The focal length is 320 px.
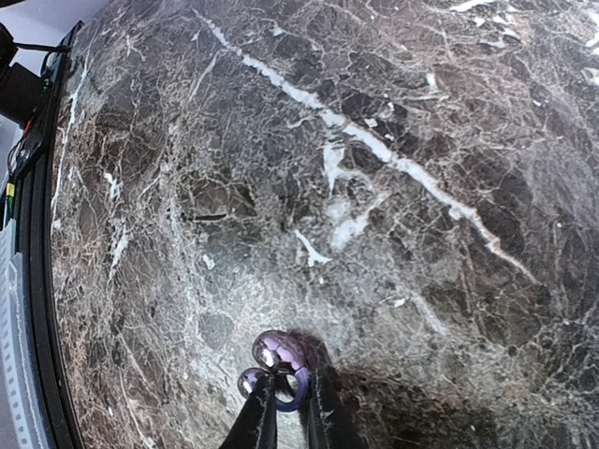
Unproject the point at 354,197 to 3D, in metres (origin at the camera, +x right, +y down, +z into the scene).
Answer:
(0.023, -0.010, 0.116)

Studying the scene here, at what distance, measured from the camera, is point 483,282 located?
0.296ft

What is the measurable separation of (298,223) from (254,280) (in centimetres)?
2.8

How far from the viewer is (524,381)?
2.96 inches

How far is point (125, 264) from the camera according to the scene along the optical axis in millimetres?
155

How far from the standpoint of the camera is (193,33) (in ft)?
0.646

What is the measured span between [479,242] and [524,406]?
58 millimetres

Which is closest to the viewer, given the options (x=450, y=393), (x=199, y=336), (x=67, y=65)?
(x=450, y=393)

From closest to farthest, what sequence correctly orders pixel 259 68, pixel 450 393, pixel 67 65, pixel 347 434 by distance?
pixel 347 434, pixel 450 393, pixel 259 68, pixel 67 65

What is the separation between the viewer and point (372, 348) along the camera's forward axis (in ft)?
0.324

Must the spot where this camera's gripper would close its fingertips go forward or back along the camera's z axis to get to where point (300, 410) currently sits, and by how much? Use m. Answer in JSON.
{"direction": "back", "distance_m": 0.023}

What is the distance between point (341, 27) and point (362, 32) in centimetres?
1.3

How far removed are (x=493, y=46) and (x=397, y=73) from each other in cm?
4.9

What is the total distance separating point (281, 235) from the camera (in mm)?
123

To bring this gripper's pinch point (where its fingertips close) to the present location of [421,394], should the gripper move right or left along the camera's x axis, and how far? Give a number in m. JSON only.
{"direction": "right", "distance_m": 0.042}

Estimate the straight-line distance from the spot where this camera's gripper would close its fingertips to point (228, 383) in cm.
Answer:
3.4

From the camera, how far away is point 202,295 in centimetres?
13.0

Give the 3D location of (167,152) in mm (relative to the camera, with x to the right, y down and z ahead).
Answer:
(-68, -40, 165)

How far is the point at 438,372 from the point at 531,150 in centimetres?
8.6

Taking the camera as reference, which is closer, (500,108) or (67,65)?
(500,108)

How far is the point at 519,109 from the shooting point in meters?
0.098

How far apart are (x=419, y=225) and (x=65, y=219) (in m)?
0.230

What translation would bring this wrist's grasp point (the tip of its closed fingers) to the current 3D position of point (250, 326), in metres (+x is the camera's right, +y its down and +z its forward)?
(-0.016, -0.013, 0.024)

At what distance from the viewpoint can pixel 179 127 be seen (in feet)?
0.548

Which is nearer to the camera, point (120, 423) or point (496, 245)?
point (496, 245)

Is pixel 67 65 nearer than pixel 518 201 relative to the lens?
No

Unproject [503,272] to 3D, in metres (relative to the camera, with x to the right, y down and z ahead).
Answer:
(0.069, 0.015, 0.088)
